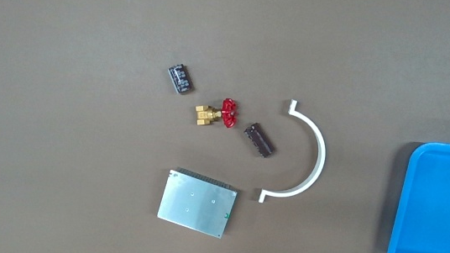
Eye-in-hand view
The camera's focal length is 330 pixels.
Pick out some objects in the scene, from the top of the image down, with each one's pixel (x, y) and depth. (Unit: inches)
1. brass valve: [206, 115], 23.2 in
2. white curved handle: [321, 154], 23.3 in
3. silver metal box: [190, 199], 24.1 in

